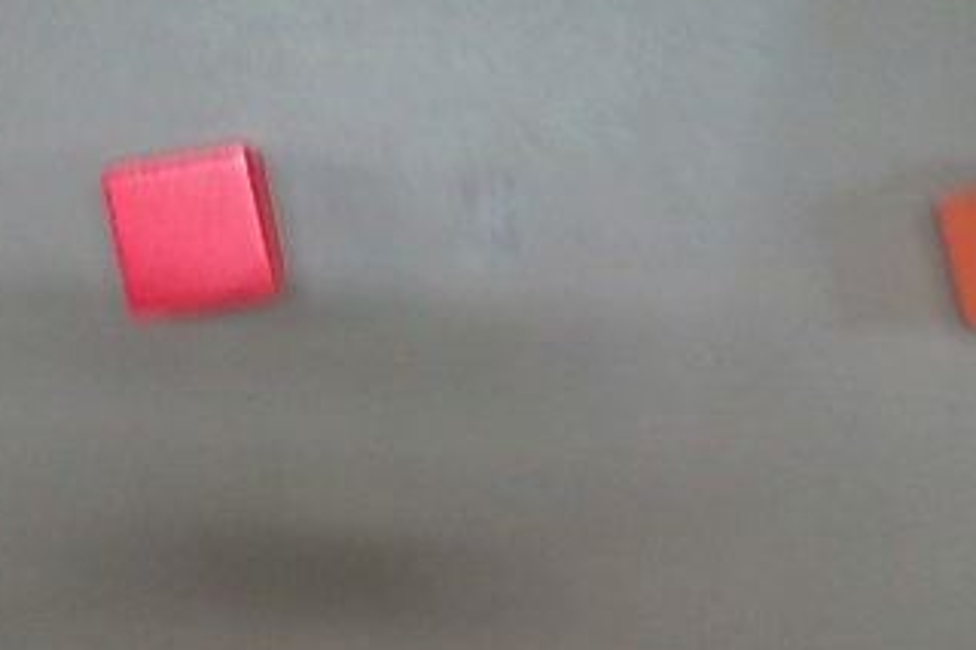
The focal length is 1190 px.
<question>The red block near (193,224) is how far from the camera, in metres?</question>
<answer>0.387 m.</answer>
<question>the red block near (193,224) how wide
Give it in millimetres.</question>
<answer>51 mm.</answer>
